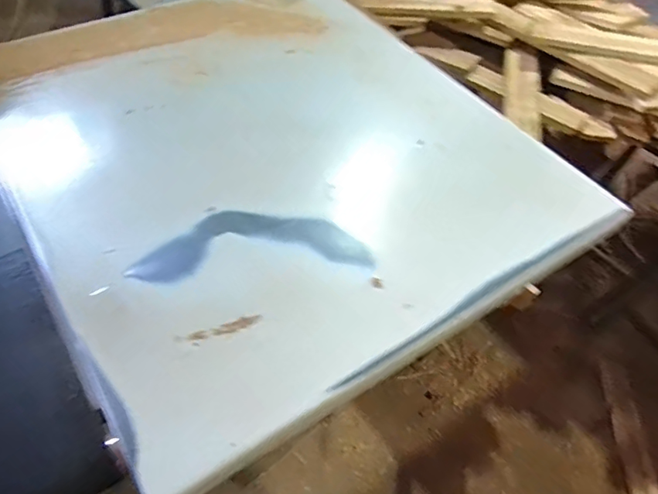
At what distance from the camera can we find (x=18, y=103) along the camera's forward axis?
30.46 inches

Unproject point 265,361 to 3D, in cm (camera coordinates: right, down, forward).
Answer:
(-8.4, 14.3, 59.4)

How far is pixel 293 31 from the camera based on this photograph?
1088 millimetres

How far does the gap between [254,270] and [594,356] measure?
150.8 cm

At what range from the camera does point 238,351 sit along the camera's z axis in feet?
1.926

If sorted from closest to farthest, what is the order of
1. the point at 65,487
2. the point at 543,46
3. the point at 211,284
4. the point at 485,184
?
1. the point at 65,487
2. the point at 211,284
3. the point at 485,184
4. the point at 543,46

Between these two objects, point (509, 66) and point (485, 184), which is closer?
point (485, 184)

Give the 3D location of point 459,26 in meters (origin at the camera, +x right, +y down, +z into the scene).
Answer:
(0.356, -0.635, 1.493)

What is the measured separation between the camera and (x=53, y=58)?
2.897 ft

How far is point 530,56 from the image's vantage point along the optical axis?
1451 millimetres

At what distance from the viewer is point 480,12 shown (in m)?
1.465

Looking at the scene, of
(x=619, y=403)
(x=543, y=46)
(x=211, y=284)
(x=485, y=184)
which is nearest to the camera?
(x=211, y=284)

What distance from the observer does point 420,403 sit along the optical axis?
1.579 meters

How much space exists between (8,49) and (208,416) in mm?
817

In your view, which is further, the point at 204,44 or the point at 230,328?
the point at 204,44

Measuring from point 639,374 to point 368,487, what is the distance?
39.63 inches

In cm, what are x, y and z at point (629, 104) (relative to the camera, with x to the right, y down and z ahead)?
(72.4, -35.5, 137.1)

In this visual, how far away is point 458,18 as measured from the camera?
1488 mm

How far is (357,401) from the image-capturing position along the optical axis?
152.7cm

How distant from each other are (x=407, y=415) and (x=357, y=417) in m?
0.168

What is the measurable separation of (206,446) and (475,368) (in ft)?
4.202

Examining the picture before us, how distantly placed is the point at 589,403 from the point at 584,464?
265 millimetres
